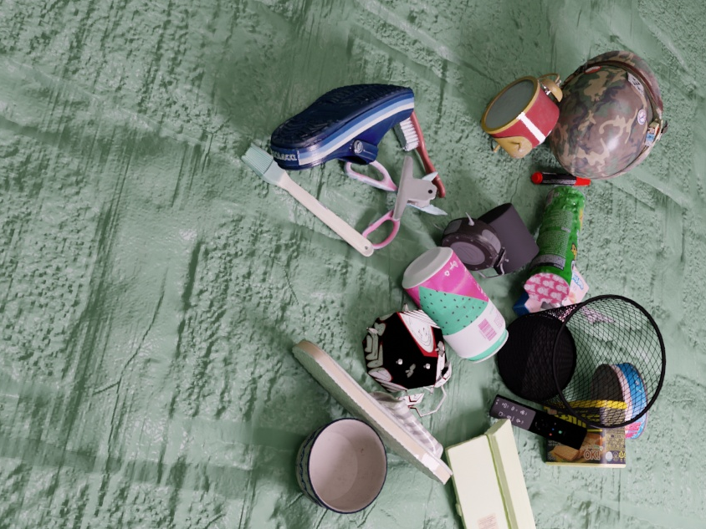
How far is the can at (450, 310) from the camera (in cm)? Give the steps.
Edges: (417, 257), (494, 355)
Actual span ≈ 18.2 cm
Span in the image = √((494 - 417)² + (355 - 257)²) = 125 px
Focal length ≈ 770 px
Depth = focal length · actual span / span in the image = 770 · 18.2 / 125 = 112.1 cm
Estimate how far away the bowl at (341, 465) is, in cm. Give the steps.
Edges: (341, 418), (341, 513)
Actual span ≈ 11.9 cm
Span in the image = 513 - 418 = 95 px
Depth = focal length · actual span / span in the image = 770 · 11.9 / 95 = 96.5 cm
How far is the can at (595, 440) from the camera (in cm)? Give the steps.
Edges: (547, 441), (625, 441)
Actual span ≈ 12.6 cm
Span in the image = 625 - 547 = 78 px
Depth = focal length · actual span / span in the image = 770 · 12.6 / 78 = 124.4 cm
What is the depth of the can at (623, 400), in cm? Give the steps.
Edges: (625, 362), (625, 437)
Actual span ≈ 12.6 cm
Span in the image = 437 - 362 = 75 px
Depth = focal length · actual span / span in the image = 770 · 12.6 / 75 = 129.4 cm
